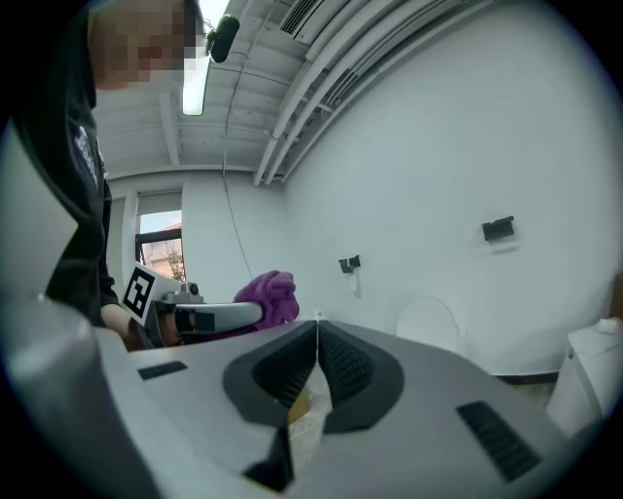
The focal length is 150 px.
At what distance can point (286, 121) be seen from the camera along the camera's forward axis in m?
1.185

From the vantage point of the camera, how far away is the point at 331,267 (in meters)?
1.625

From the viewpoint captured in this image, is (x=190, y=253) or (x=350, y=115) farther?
(x=190, y=253)

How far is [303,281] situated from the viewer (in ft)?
7.008

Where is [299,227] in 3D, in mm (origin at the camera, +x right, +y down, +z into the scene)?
(-227, -308, 2067)

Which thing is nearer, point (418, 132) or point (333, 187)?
point (418, 132)

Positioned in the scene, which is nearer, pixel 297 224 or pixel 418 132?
pixel 418 132

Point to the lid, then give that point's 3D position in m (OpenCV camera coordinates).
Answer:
(428, 317), at (0.602, 0.361, 0.623)

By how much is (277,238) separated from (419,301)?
188.3 centimetres

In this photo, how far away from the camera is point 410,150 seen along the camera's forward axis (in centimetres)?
80.7

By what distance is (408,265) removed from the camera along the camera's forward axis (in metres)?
0.954

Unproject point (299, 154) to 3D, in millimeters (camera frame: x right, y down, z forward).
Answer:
(-230, -1369, 1899)

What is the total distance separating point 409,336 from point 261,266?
5.887ft

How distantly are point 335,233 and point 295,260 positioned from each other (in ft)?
2.946

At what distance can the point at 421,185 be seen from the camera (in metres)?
0.803

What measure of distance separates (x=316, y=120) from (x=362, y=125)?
800 mm

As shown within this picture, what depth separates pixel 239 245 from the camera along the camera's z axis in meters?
1.836

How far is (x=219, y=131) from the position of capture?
53.09 inches
